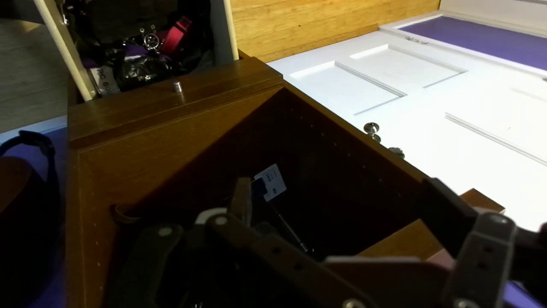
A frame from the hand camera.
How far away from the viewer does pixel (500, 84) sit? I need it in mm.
1354
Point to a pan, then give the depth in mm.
Pan not visible
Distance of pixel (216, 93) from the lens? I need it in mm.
533
